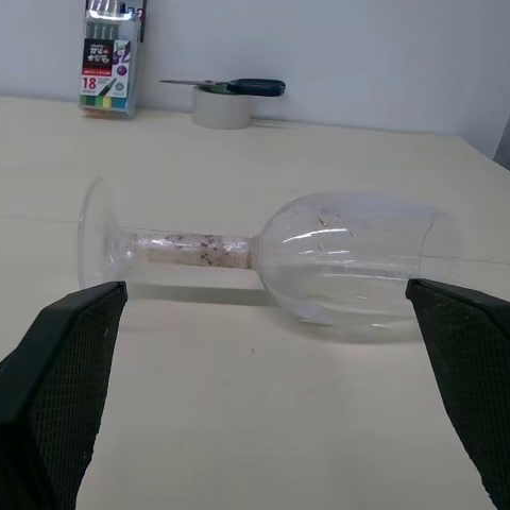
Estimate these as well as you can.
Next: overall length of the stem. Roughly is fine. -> My estimate is 7 centimetres.
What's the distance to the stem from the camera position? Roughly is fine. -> About 23 centimetres.
